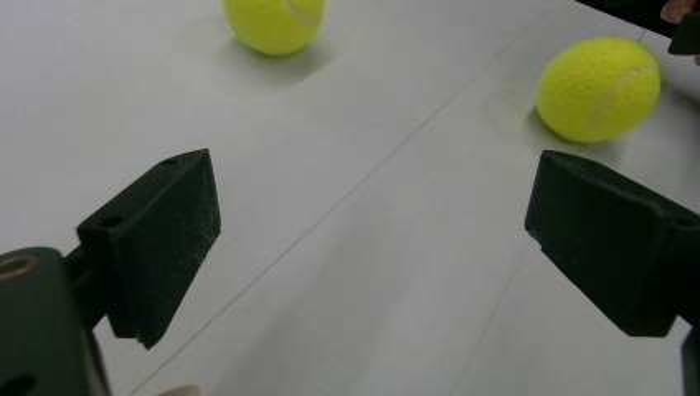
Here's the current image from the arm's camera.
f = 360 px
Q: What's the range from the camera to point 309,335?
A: ~14.7 centimetres.
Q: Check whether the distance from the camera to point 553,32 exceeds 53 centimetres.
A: No.
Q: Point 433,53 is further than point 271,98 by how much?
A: ~6.5 centimetres.
